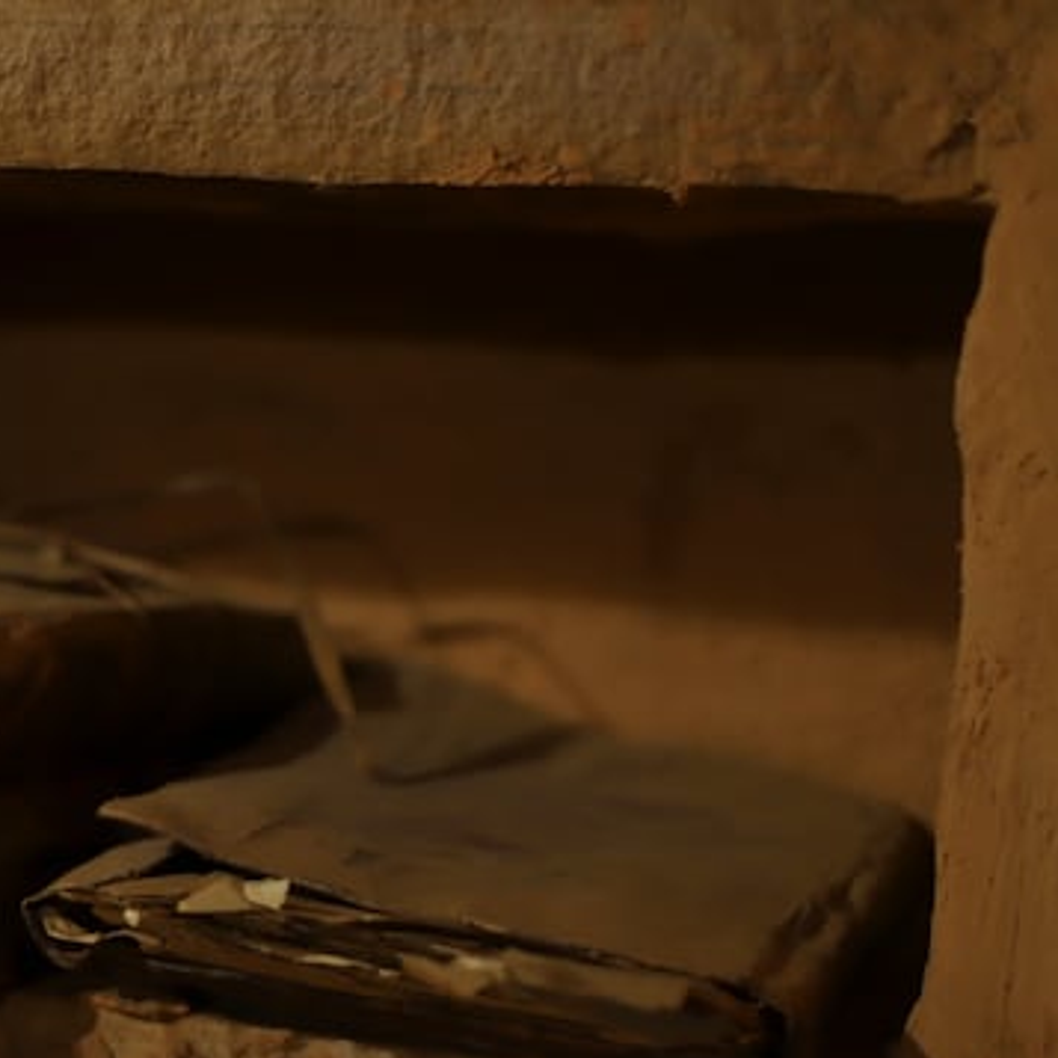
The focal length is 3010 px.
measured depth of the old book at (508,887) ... 29.9 inches
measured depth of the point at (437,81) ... 29.5 inches
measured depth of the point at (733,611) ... 37.8 inches
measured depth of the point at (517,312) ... 38.8 inches
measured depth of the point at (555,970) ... 28.9 inches
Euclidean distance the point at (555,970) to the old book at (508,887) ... 1.3 inches
